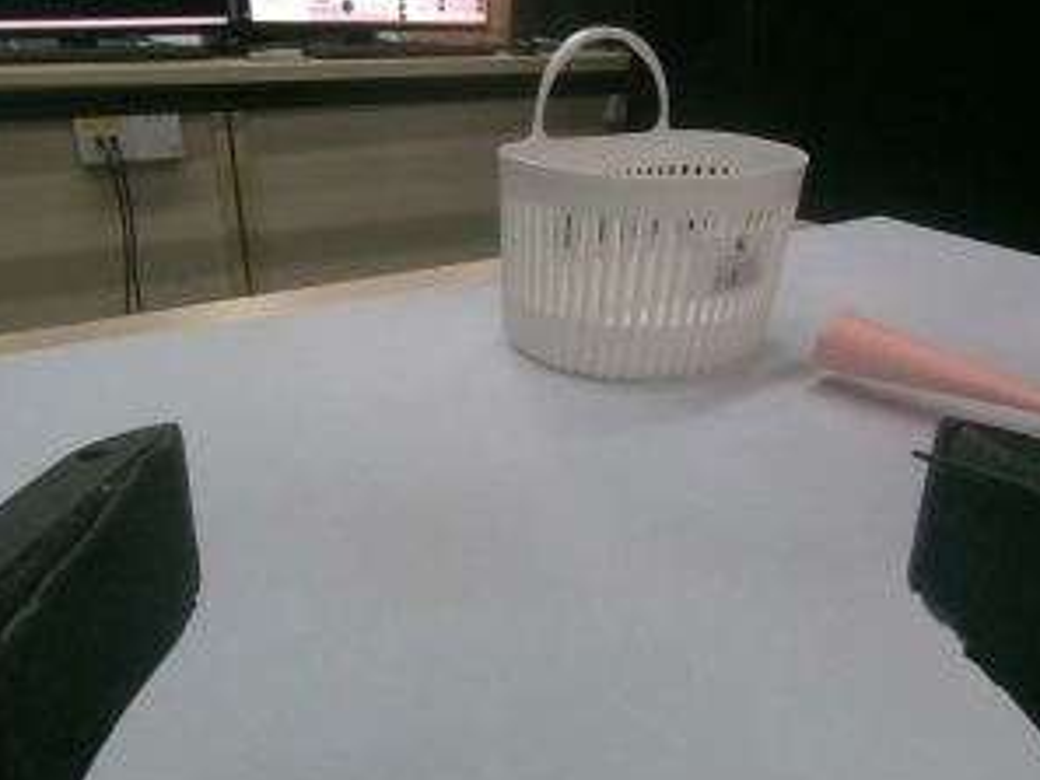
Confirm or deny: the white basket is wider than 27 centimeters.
No
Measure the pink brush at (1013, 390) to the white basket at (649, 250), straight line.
16.1 centimeters
